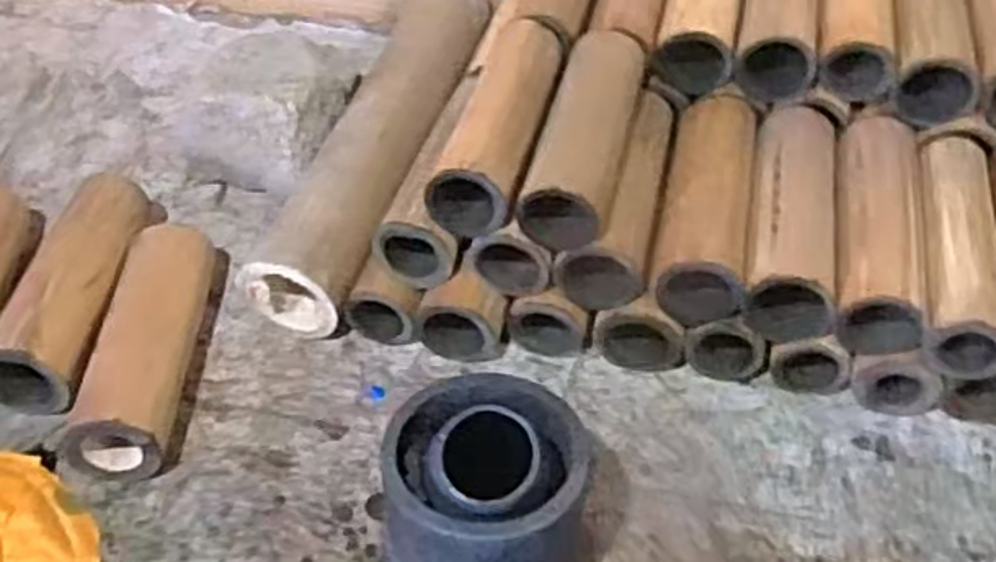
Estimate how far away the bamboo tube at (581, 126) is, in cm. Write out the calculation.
Edges: (622, 32), (548, 248)
True size ≈ 15.2 cm
Size in pixels = sqrt((622 - 548)^2 + (248 - 32)^2) = 228 px
Focal length ≈ 1010 px
Distance from the camera = focal length * true size / size in pixels = 1010 * 15.2 / 228 = 67.3 cm
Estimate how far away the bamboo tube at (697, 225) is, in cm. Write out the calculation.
Edges: (711, 94), (693, 326)
True size ≈ 15.7 cm
Size in pixels = sqrt((711 - 693)^2 + (326 - 94)^2) = 233 px
Distance from the camera = focal length * true size / size in pixels = 1010 * 15.7 / 233 = 68.1 cm
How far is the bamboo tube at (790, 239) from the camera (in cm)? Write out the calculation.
Edges: (791, 105), (788, 343)
True size ≈ 15.9 cm
Size in pixels = sqrt((791 - 788)^2 + (343 - 105)^2) = 238 px
Distance from the camera = focal length * true size / size in pixels = 1010 * 15.9 / 238 = 67.5 cm
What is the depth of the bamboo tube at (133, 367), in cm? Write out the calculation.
Edges: (188, 226), (112, 479)
True size ≈ 16.9 cm
Size in pixels = sqrt((188 - 112)^2 + (479 - 226)^2) = 264 px
Distance from the camera = focal length * true size / size in pixels = 1010 * 16.9 / 264 = 64.7 cm
